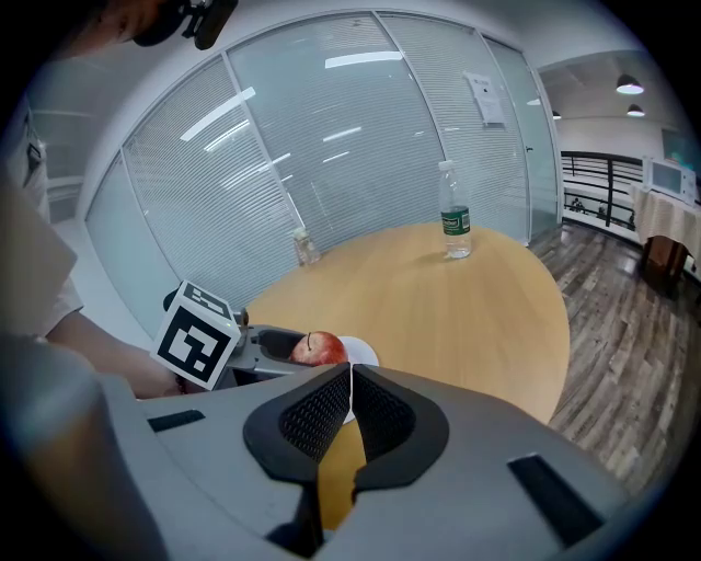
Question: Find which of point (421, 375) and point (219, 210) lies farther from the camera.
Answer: point (219, 210)

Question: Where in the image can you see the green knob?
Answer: I can't see the green knob here.

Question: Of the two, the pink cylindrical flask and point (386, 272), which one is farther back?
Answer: I can't find the pink cylindrical flask in this picture.

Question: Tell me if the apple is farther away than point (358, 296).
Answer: no

